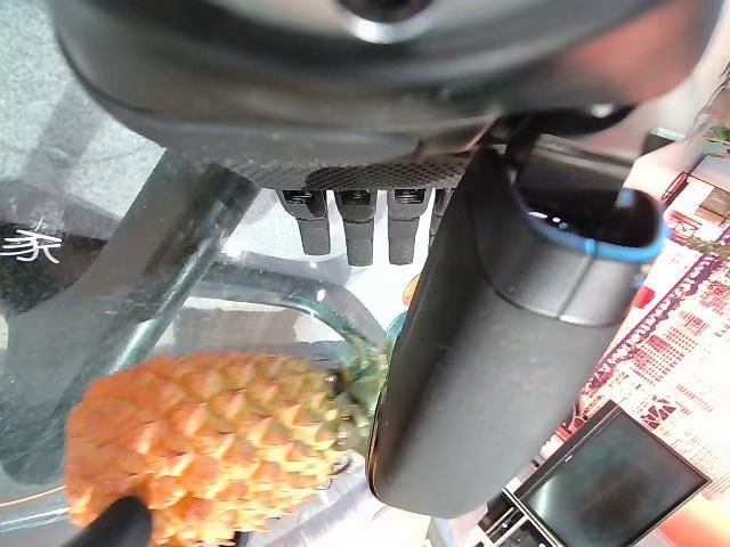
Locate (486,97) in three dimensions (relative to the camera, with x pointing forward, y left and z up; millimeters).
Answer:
(47, -15, 26)

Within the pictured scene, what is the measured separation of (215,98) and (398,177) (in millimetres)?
50

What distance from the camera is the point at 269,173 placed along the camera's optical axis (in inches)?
3.54

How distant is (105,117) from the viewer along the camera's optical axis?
158 mm

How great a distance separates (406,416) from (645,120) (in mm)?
66

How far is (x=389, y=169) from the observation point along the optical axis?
84 mm

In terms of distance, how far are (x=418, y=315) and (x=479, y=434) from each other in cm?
2.7

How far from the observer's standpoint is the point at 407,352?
7.3 cm

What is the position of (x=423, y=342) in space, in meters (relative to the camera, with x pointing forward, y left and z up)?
(0.068, -0.009, -0.011)

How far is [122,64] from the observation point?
0.147 ft

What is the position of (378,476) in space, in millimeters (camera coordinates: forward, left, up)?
(90, 0, -49)

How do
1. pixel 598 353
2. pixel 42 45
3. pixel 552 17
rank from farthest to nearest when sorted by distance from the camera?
1. pixel 42 45
2. pixel 598 353
3. pixel 552 17

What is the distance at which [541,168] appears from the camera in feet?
0.174

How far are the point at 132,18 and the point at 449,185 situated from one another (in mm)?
75

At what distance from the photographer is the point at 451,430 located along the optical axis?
0.070 meters

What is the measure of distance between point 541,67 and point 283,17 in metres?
0.031

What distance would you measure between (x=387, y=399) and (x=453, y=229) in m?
0.045

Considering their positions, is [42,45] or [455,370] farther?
[42,45]

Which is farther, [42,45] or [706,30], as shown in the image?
[42,45]

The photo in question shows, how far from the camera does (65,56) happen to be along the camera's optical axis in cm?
4.7

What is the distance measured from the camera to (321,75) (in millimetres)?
46

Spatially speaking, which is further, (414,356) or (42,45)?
(42,45)

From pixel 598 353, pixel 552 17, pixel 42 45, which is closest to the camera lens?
pixel 552 17
